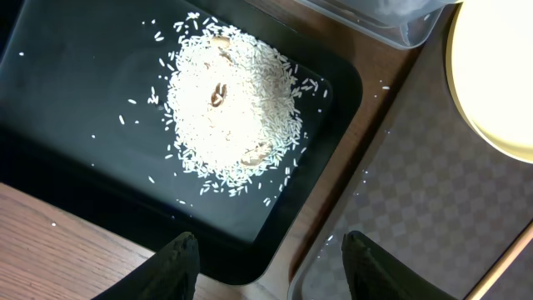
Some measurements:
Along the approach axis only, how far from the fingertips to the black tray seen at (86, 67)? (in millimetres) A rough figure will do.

About 150 mm.

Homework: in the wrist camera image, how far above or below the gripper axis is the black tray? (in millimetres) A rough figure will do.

37 mm up.

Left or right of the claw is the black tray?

Left.

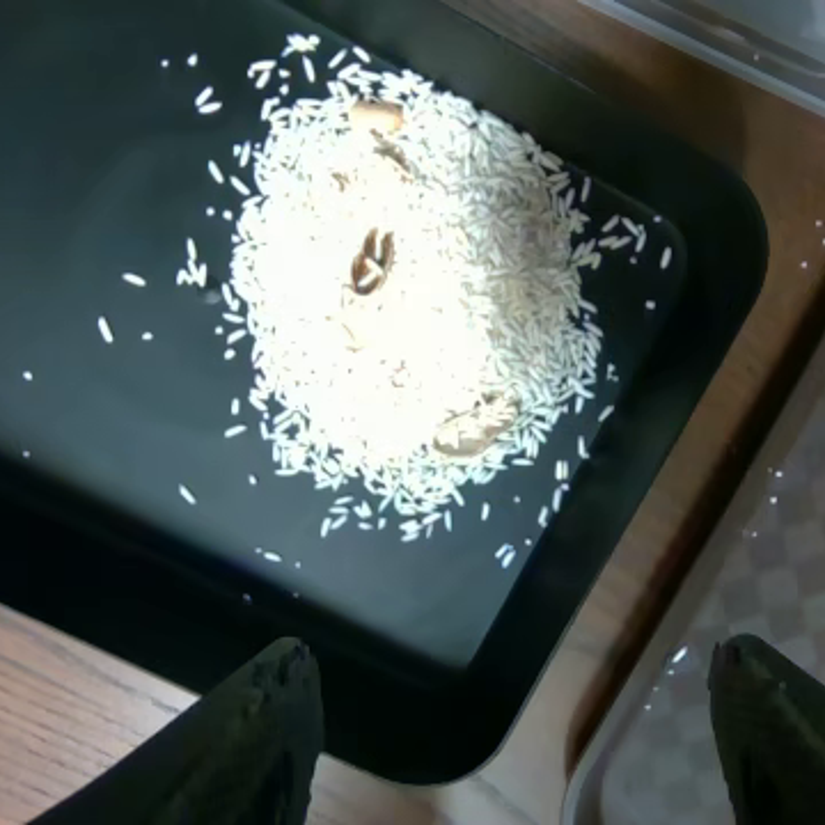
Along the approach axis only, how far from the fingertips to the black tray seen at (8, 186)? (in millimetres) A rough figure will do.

About 150 mm.

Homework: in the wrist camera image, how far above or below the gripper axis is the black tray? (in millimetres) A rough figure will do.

37 mm up.

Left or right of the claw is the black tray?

Left.

